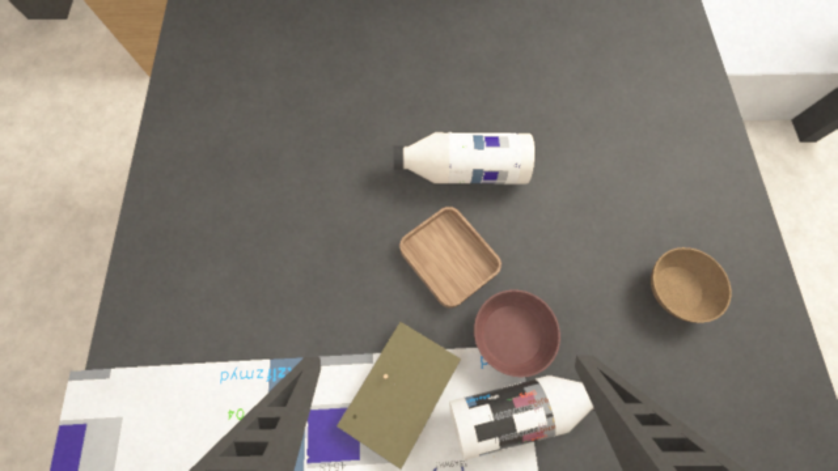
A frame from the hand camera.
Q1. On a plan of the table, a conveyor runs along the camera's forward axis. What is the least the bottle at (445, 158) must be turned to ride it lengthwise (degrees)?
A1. 89 deg

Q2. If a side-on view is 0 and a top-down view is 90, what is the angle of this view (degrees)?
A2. 70 deg

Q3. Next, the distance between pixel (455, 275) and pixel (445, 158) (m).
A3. 0.138 metres

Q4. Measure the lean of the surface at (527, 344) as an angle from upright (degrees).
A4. 90 deg

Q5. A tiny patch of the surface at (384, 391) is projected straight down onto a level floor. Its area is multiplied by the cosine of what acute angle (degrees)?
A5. 0 deg

